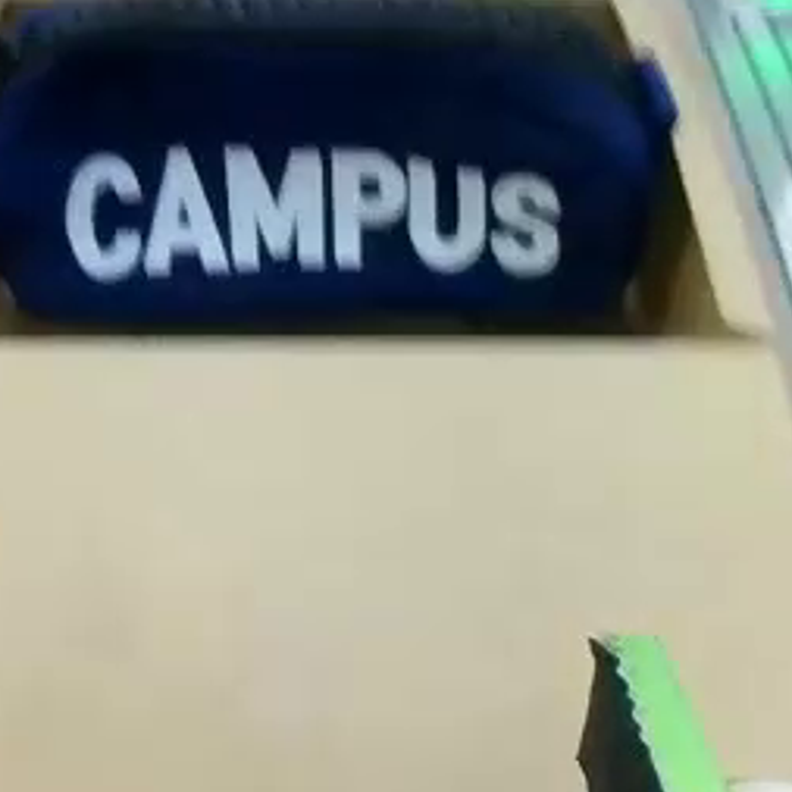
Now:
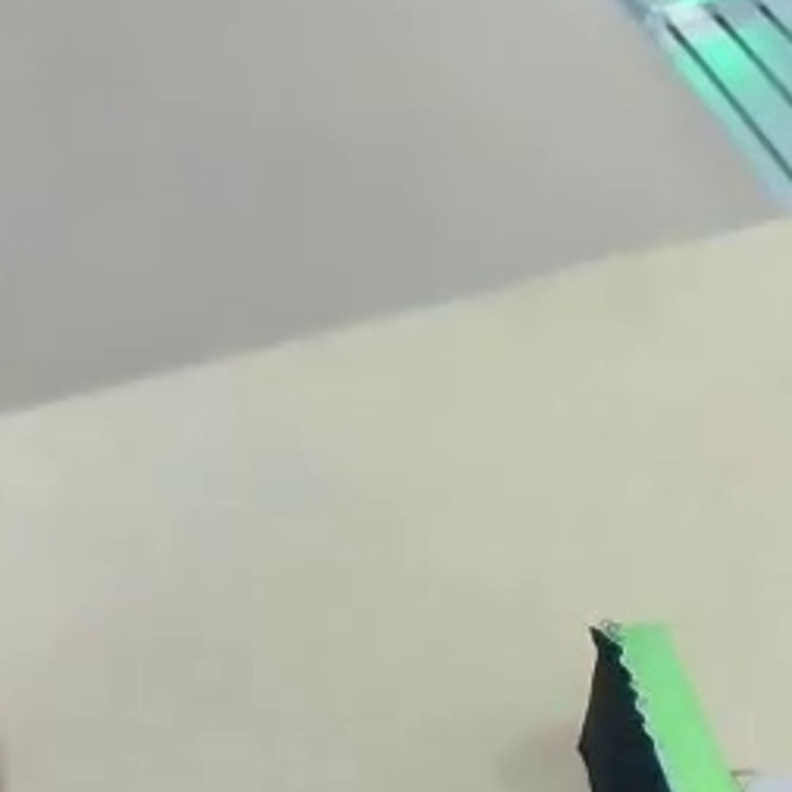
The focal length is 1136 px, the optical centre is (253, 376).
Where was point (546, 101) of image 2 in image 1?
out of view
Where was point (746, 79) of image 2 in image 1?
[771, 61]
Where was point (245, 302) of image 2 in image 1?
out of view
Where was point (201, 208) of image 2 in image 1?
out of view
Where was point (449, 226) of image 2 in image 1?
out of view
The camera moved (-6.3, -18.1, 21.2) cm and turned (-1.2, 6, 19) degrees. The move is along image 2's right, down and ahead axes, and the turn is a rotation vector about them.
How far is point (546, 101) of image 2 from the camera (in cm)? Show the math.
Match in image 1: out of view, so can't triangulate
Estimated depth ≈ 35.7 cm
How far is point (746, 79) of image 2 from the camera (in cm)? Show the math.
Match in image 1: (771, 61)
Lens distortion: too large to triangulate
Estimated depth ≈ 55.0 cm
